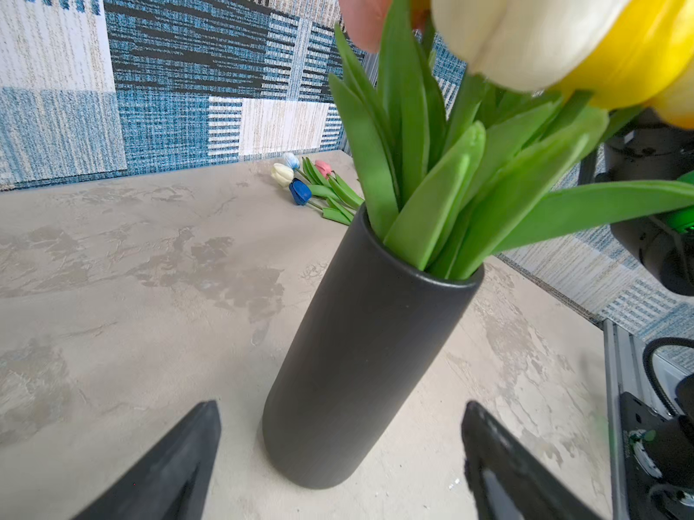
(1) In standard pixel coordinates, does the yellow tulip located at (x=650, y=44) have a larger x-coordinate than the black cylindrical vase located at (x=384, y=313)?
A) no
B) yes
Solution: B)
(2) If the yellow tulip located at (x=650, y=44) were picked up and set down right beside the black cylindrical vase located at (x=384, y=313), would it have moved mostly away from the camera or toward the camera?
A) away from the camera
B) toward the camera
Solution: A)
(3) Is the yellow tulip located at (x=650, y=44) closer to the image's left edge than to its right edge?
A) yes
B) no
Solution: B)
